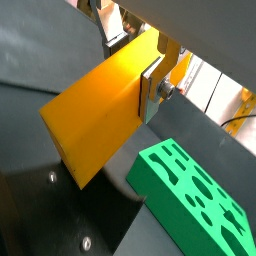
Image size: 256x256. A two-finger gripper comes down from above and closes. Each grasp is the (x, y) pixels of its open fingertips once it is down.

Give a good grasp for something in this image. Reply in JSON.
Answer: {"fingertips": [[46, 173], [57, 187]]}

